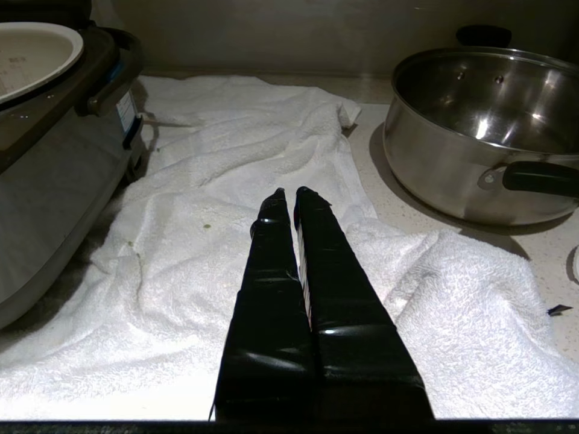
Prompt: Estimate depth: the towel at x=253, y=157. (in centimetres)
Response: 47.0 cm.

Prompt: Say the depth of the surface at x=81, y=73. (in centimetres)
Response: 31.0 cm.

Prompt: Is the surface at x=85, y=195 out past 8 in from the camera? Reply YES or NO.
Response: YES.

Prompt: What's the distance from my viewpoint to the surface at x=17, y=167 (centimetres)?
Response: 24.1 cm.

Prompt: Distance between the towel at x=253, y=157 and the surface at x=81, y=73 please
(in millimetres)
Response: 209 mm.

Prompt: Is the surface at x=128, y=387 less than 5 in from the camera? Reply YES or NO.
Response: NO.

